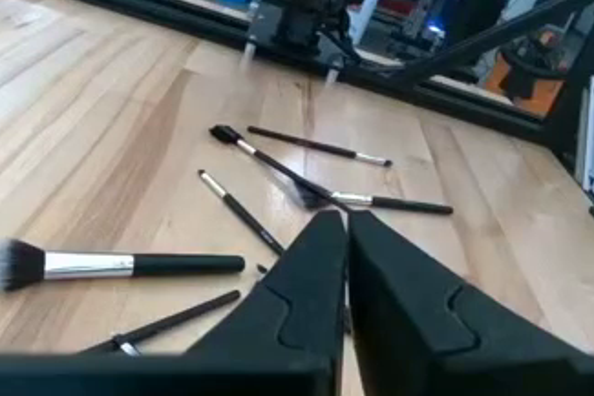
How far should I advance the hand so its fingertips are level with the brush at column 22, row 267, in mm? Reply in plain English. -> Roughly 159 mm.
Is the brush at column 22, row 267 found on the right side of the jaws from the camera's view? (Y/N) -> N.
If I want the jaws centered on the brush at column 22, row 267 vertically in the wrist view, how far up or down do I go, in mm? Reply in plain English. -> Roughly 106 mm down.
